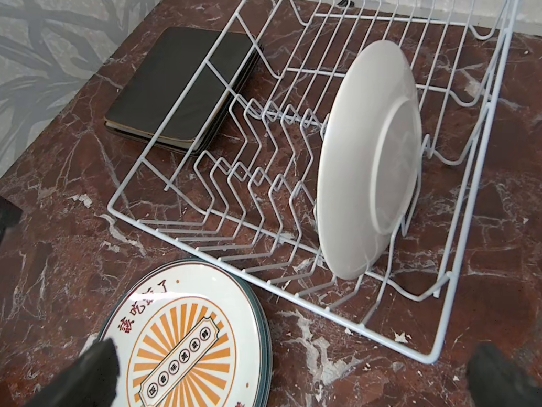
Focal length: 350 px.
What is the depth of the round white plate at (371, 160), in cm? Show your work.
True span ≈ 17.8 cm
Edges: (345, 278), (395, 44)
Apparent span = √((395 - 345)² + (278 - 44)²) = 239 px
Depth = focal length × true span / apparent span = 350 × 17.8 / 239 = 26.1 cm
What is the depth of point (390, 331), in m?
0.344
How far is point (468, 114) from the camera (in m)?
0.433
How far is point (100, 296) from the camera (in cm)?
45.9
